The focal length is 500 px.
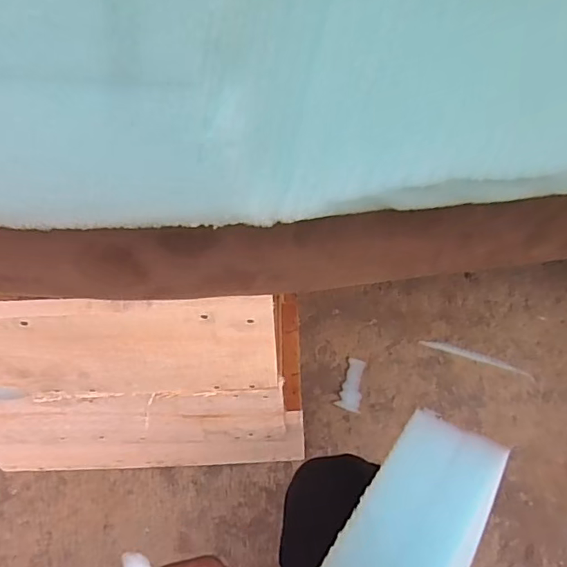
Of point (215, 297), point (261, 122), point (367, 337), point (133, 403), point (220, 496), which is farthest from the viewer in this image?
point (367, 337)

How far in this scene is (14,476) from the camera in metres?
0.777

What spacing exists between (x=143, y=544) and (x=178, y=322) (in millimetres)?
458

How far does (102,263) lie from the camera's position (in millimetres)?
370

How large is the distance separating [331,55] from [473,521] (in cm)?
42.4

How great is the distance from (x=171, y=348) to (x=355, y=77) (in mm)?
359

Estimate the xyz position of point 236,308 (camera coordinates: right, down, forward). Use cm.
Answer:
(-3.9, 2.1, 42.5)

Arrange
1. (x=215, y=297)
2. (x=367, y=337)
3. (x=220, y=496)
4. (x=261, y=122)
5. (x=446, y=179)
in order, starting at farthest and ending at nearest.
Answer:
(x=367, y=337)
(x=220, y=496)
(x=215, y=297)
(x=446, y=179)
(x=261, y=122)

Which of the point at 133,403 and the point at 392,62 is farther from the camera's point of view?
the point at 133,403

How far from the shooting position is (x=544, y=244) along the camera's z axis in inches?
17.17

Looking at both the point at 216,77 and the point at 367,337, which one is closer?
the point at 216,77

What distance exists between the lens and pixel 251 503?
0.752m

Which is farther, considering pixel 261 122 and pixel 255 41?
pixel 261 122

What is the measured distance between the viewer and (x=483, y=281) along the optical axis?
1.001 metres

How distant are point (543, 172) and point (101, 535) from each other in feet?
2.516

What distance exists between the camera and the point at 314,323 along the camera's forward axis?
934 mm

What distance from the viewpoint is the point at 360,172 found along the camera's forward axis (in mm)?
175

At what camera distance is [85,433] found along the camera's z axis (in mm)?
627

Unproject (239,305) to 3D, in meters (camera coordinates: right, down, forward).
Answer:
(-0.037, 0.018, 0.424)

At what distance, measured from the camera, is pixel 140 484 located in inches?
30.31

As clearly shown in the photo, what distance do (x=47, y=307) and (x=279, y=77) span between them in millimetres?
349

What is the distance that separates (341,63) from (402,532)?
42.1 centimetres

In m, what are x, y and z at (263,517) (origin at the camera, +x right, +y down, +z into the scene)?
(-0.030, 0.344, 0.738)
